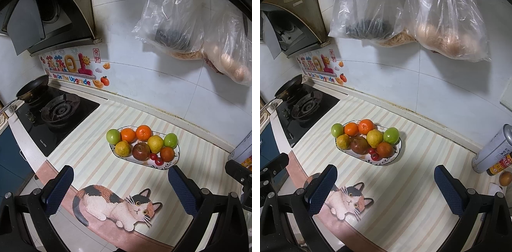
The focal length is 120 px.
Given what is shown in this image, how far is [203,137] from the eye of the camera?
47.9cm

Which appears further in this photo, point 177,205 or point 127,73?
point 127,73

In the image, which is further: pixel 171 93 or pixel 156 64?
pixel 171 93

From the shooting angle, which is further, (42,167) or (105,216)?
(42,167)

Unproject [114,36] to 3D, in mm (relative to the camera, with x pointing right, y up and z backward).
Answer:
(-44, 371, -388)

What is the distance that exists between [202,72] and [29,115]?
0.922 meters

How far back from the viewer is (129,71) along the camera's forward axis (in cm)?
48.7

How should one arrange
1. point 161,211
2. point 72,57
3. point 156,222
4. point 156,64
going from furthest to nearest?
point 72,57 → point 156,64 → point 161,211 → point 156,222

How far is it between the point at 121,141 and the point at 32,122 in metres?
0.600

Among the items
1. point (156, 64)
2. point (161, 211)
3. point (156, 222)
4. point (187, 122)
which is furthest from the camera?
point (187, 122)

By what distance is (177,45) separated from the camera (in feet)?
0.756

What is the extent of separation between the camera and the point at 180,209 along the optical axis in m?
0.300

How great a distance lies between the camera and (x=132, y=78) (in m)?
0.508

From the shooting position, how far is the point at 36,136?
0.508 metres

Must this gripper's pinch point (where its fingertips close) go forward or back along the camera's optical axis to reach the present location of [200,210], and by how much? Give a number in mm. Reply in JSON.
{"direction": "back", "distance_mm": 83}

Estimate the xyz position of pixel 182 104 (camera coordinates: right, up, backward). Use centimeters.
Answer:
(23.9, 9.3, -45.8)

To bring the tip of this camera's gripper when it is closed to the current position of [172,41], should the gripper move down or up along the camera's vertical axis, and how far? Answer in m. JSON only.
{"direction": "up", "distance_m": 0.251}

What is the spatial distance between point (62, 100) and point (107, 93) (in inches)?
11.13

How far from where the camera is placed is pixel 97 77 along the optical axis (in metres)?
0.617

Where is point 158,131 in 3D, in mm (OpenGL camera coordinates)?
(146, -23, -518)

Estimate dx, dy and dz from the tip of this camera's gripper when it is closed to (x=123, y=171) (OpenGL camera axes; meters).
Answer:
(-0.001, -0.122, -0.276)

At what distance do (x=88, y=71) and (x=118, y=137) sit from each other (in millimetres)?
442

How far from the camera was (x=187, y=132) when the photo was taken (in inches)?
20.14

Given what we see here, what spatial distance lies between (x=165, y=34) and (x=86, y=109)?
532 mm

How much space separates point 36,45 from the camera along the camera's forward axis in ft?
1.670

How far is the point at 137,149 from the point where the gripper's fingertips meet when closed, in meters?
0.273

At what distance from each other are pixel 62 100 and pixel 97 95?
21.7 centimetres
